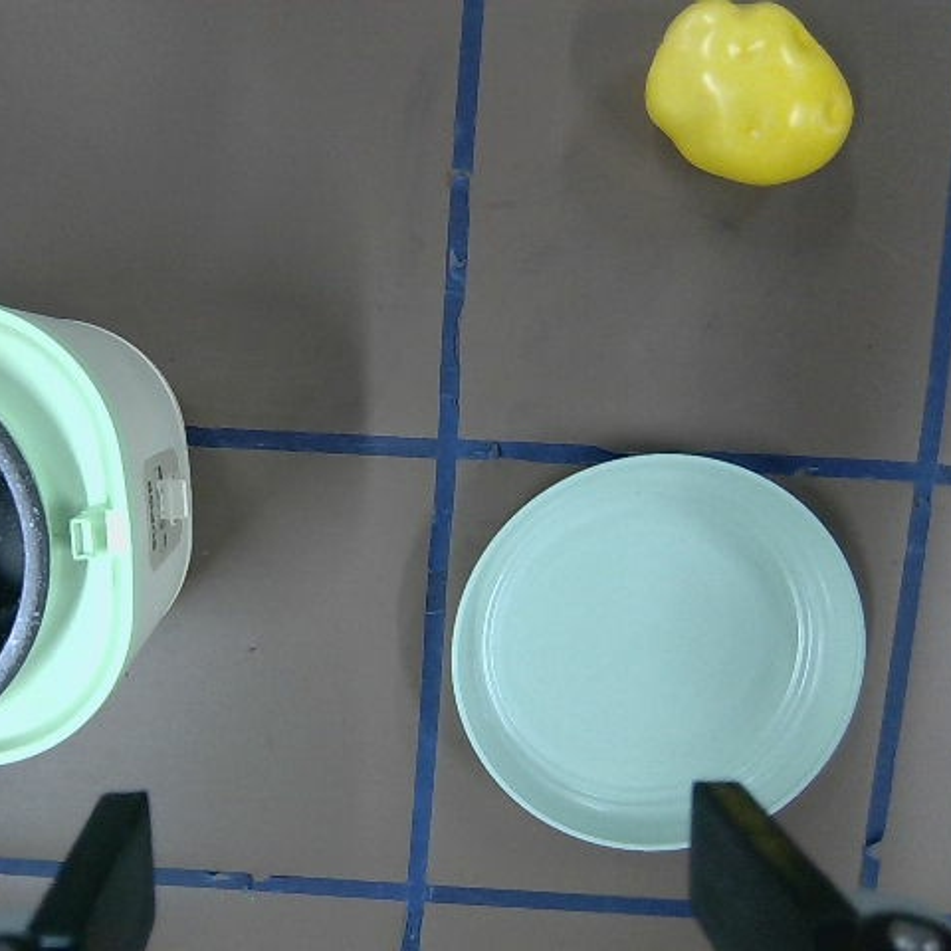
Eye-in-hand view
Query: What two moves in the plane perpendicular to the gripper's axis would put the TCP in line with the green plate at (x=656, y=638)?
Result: 14.5 cm to the right, 5.4 cm down.
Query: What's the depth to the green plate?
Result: Around 46.7 cm.
